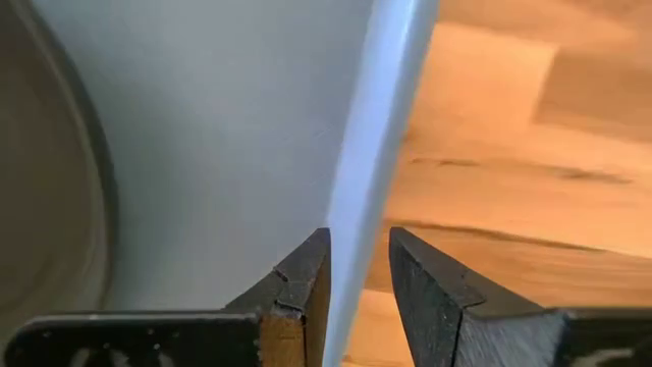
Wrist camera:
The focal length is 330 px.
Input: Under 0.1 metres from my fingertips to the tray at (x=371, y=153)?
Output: yes
